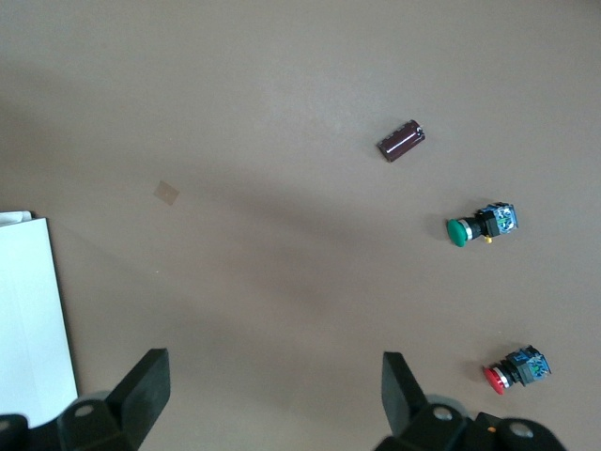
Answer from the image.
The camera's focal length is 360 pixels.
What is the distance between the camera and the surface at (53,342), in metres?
0.516

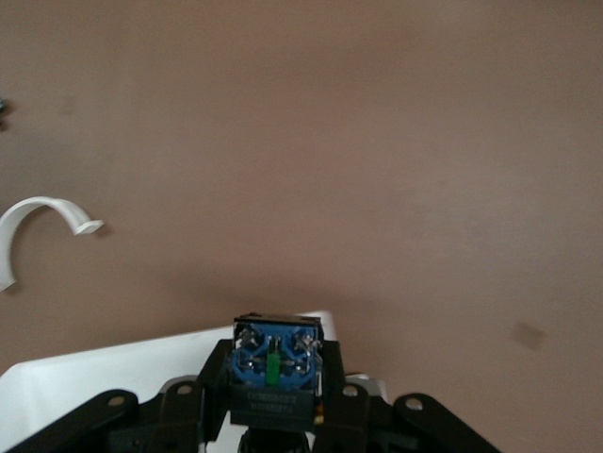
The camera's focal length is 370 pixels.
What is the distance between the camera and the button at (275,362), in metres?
0.135

